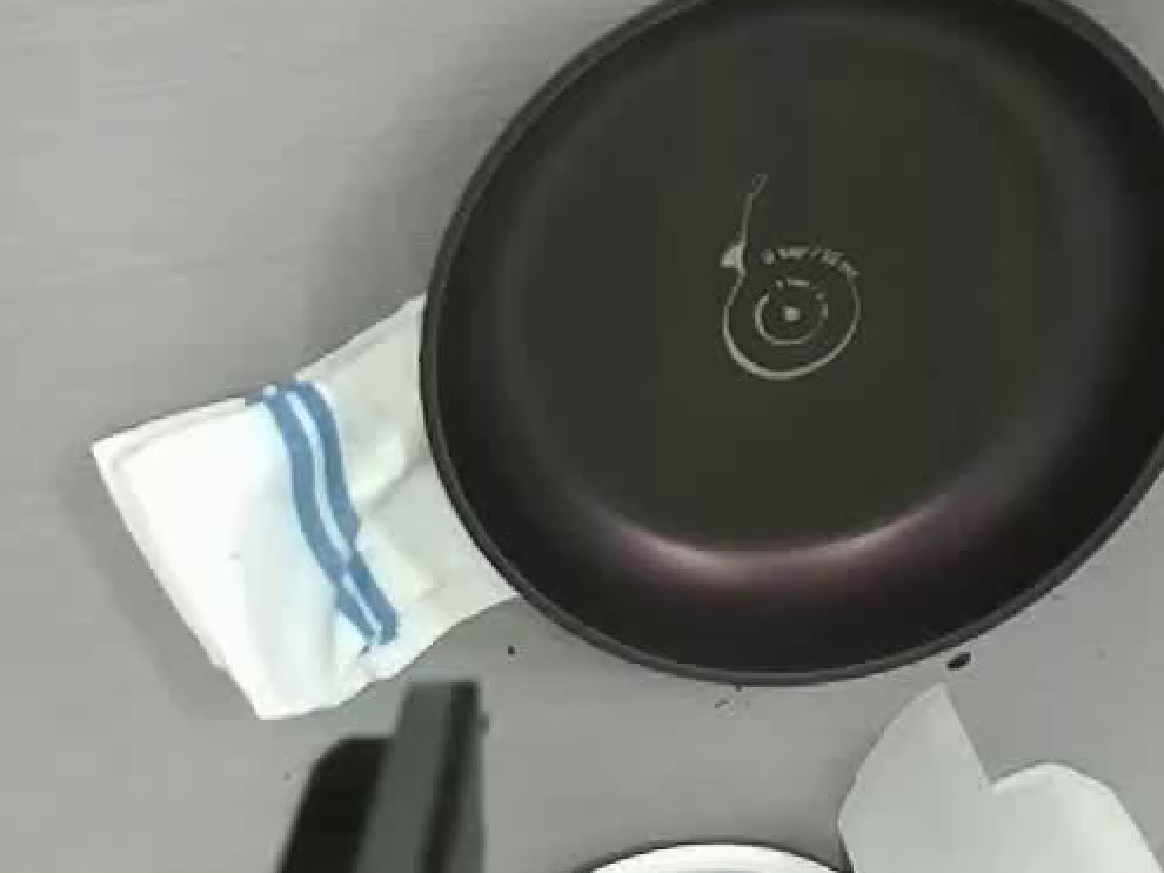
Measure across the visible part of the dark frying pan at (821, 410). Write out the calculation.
Real span ≈ 31.6 cm
Edge pixels: (560, 627), (1080, 10)
Span in pixels = √((1080 - 560)² + (627 - 10)²) = 807 px
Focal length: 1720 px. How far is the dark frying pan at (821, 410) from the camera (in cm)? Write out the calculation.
Depth = focal length × real span / span in pixels = 1720 × 31.6 / 807 = 67.4 cm
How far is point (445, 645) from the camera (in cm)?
81.0
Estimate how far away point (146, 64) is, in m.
0.651
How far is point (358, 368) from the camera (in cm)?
71.5
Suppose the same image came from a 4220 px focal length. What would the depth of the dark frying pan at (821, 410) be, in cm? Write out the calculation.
Depth = focal length × real span / span in pixels = 4220 × 31.6 / 807 = 165.2 cm
